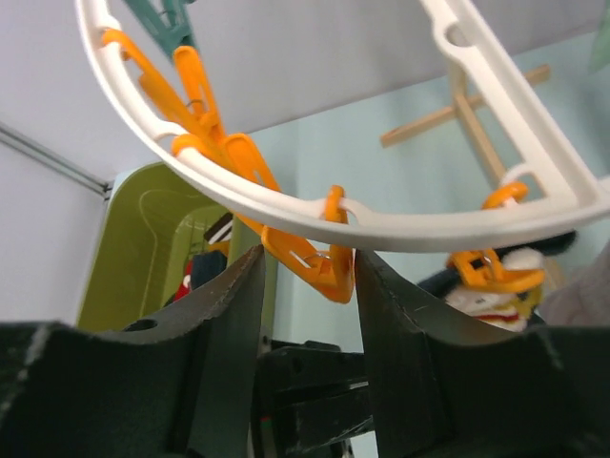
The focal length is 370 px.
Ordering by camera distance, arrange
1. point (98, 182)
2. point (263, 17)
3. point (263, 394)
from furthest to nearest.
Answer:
point (98, 182) > point (263, 17) > point (263, 394)

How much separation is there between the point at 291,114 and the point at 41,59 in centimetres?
44.1

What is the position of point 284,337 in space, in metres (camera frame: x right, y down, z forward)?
(-0.037, 0.199, 0.542)

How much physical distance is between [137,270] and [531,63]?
2.568ft

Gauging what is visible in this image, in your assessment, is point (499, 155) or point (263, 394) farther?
point (499, 155)

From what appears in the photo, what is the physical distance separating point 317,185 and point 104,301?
41.8cm

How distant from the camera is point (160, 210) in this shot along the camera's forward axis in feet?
2.19

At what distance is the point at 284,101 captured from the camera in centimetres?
68.3

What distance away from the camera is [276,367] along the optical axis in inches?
7.64

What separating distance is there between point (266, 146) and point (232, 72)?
0.563 ft

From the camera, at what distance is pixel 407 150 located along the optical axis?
2.019 feet

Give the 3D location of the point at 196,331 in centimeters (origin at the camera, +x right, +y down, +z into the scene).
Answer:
(-2.3, 2.5, 7.1)

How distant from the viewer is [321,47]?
1.912ft

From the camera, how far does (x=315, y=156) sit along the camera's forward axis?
0.69 metres

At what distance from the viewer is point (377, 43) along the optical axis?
57.9cm

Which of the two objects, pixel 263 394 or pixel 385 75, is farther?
pixel 385 75

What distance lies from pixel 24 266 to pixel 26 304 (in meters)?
0.08

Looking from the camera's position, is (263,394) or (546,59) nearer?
(263,394)

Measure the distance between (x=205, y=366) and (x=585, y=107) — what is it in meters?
0.68

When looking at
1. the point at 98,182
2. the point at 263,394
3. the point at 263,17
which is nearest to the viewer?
the point at 263,394

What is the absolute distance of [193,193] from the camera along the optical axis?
2.186ft

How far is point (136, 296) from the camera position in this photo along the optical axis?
628 mm

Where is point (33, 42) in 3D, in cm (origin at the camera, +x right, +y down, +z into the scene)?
(-44.3, -26.5, 56.0)
